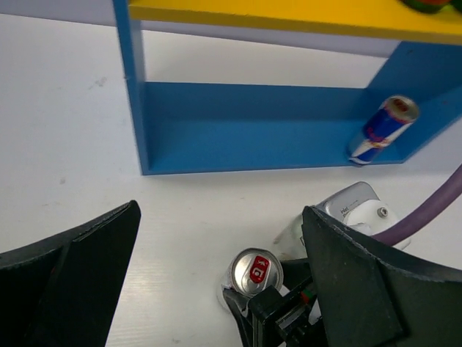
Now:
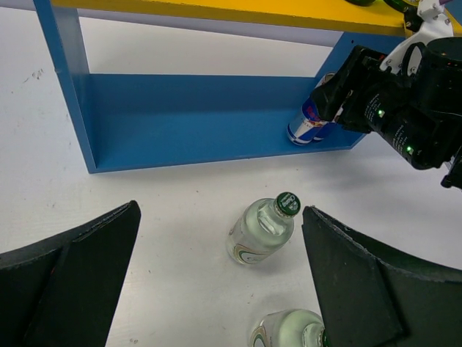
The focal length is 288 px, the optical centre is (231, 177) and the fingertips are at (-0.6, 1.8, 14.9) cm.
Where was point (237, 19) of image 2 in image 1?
[298, 29]
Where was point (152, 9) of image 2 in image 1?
[216, 20]
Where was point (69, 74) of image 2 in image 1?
[136, 80]
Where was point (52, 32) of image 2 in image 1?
[127, 42]
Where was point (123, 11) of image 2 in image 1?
[189, 22]
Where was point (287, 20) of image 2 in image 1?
[348, 30]
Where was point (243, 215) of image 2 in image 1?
[291, 224]
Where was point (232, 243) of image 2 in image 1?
[276, 253]
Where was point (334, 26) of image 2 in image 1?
[396, 35]
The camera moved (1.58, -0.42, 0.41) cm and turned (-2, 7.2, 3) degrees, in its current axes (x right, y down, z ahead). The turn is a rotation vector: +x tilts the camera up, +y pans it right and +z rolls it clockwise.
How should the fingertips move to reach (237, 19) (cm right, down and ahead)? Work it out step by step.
In image 1: (298, 29)
Lens distortion: small
Without the rotation = (298, 29) rotated by (2, -7.2, -3) degrees = (254, 17)
Parallax in x = 254 - 237 = 17 px
Pixels from centre = 254 - 231 = 23 px
Depth = (focal length × move right - pixels from centre × move ahead) / parallax = (288 × 1.58 - 23 × 0.41) / 17 = (455.04 - 9.43) / 17 = 445.61 / 17 = 26.2 cm
Right of the camera = (x - centre x) × depth / focal length = (237 - 231) × 26.2 / 288 = 0.5 cm
Down from the camera = (y - centre y) × depth / focal length = (19 - 177) × 26.2 / 288 = -14.4 cm
From the fingertips = (right, down, depth) - fingertips = (0.5, -14.4, 26.2) - (-0.6, 1.8, 14.9) = (1.1, -16.2, 11.3) cm
Between the fingers? no
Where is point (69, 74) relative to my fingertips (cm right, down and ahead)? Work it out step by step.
In image 1: (136, 80)
Lens distortion: small, but the parallax is too slight for a reliable depth
Depth by eye ≈ 27.8 cm
Right of the camera ≈ -15.9 cm
Down from the camera ≈ -10.1 cm
From the fingertips = (right, down, depth) - fingertips = (-15.9, -10.1, 27.8) - (-0.6, 1.8, 14.9) = (-15.3, -11.9, 12.9) cm
Between the fingers? no
